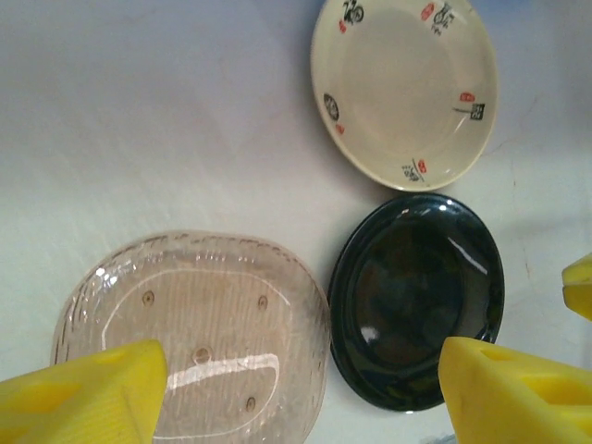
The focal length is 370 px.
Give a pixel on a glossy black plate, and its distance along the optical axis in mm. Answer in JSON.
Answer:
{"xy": [418, 299], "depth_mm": 256}

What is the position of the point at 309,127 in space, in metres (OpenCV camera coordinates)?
(0.008, -0.060, 0.231)

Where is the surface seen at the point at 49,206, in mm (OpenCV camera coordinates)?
(-124, -7, 180)

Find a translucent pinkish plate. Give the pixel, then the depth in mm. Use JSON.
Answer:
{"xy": [194, 334], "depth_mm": 207}

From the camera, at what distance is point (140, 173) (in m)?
0.196

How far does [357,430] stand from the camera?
0.816 feet

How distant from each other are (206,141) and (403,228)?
0.138m

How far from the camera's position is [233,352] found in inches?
8.48

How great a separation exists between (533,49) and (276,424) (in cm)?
35.5

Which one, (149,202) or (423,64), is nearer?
(149,202)

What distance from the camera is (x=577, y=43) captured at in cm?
32.6

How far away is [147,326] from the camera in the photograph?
197mm

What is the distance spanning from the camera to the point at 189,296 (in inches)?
8.07

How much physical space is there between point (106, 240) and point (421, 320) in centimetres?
20.9

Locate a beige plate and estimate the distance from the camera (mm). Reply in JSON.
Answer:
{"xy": [405, 88], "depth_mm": 255}

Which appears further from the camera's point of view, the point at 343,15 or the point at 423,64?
the point at 423,64

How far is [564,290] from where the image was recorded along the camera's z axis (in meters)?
0.223

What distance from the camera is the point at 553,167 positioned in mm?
318

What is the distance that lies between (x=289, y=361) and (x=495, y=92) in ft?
0.794
